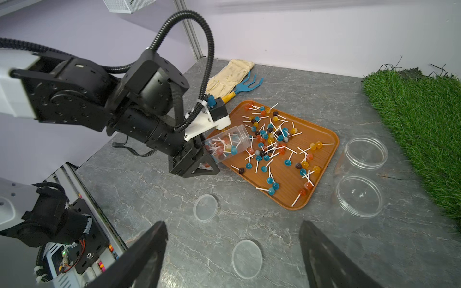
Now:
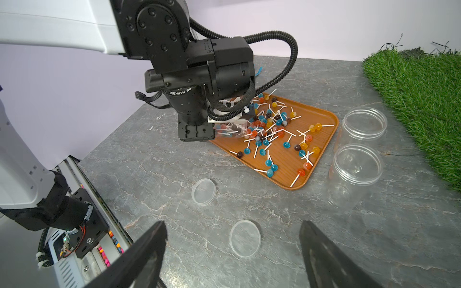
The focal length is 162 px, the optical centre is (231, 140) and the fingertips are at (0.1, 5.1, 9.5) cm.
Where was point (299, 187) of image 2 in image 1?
[300, 207]
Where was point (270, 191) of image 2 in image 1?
[271, 210]
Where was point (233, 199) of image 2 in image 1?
[235, 216]
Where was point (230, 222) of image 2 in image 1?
[232, 240]
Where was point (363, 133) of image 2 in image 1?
[365, 163]
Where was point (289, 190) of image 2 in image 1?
[290, 210]
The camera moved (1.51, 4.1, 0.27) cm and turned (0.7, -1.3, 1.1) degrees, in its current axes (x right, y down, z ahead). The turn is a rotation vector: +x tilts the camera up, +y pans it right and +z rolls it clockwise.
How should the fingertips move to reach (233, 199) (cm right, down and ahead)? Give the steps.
In image 1: (235, 216)
Lens distortion: small
With the camera's turn undone = (235, 216) rotated by (-0.7, 1.3, -1.1) degrees = (240, 218)
Shift in y = 218 − 199 = 19 px
Pixels from centre = 218 − 140 = 78 px
Depth = (focal length × move down − pixels from centre × move ahead) / shift = (162 × 4.1 − 78 × 0.27) / 19 = (664.2 − 21.06) / 19 = 643.14 / 19 = 33.8 cm
Right of the camera ≈ 0.4 cm
Down from the camera ≈ 11.6 cm
From the fingertips = (right, down, depth) − fingertips = (0.4, 11.6, 33.8) − (0.1, 5.1, 9.5) = (0.3, 6.5, 24.3) cm
Would the fingertips close on that exact spot? no
